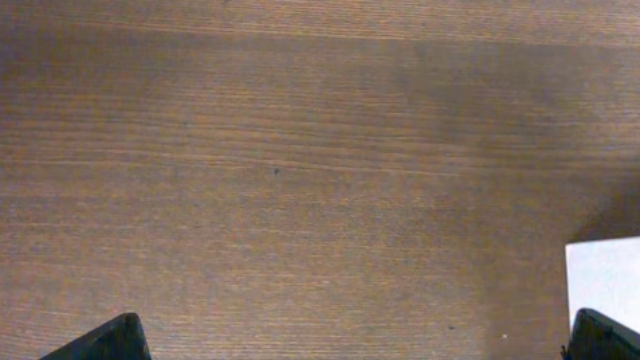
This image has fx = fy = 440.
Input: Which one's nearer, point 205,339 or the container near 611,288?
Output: The container near 611,288.
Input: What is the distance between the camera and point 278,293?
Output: 0.300 m.
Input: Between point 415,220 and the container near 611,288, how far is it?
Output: 0.126 m.
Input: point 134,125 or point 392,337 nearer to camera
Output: Point 392,337.
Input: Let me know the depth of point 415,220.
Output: 0.302 m.
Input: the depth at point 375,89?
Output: 0.325 m.
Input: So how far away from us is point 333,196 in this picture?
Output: 0.311 m.
